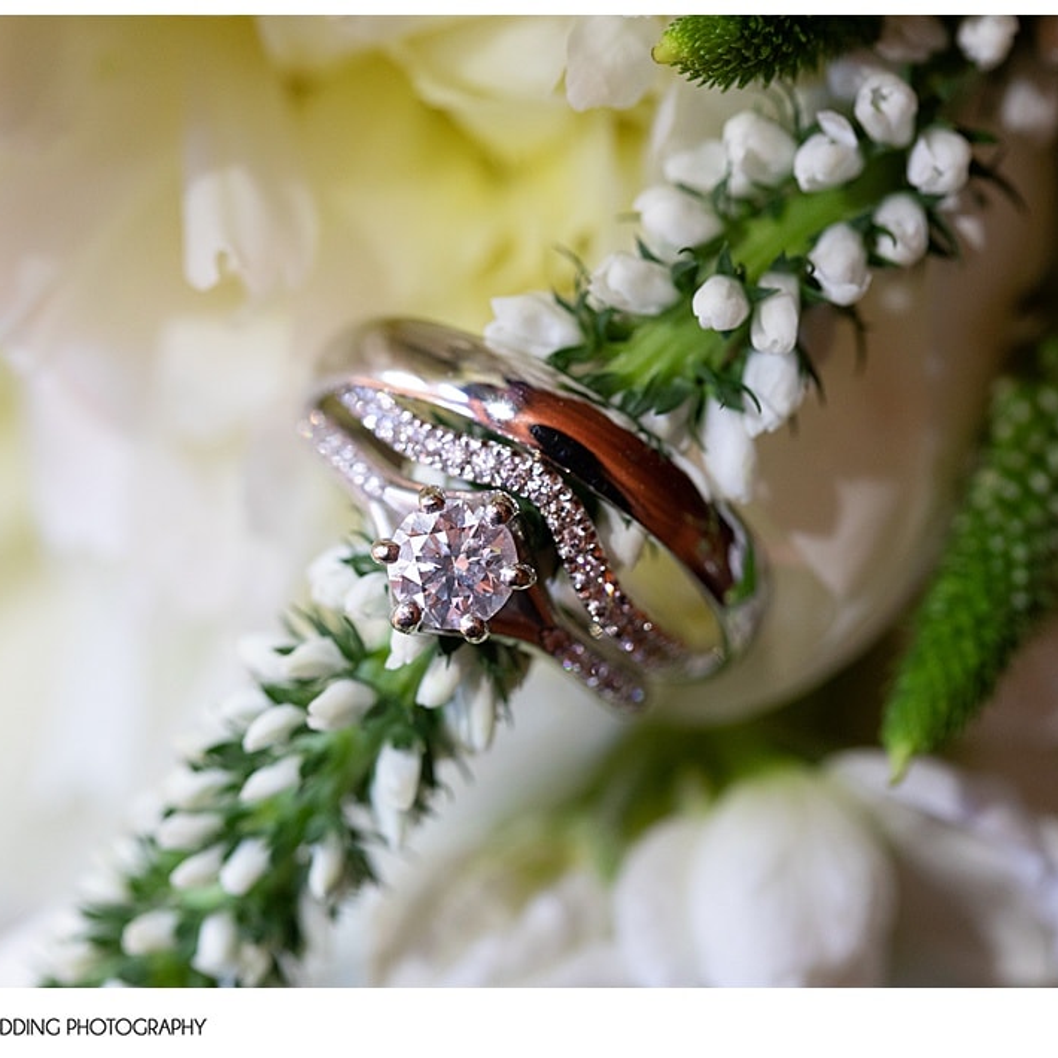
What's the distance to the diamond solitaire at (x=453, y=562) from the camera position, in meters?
The diamond solitaire at (x=453, y=562) sits about 0.082 m away.
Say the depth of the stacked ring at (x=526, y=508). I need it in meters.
It's about 0.085 m away.
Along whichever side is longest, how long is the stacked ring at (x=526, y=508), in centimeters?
Somewhere around 2.0 cm.
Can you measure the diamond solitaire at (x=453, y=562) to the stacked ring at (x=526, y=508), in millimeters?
About 5 mm apart.
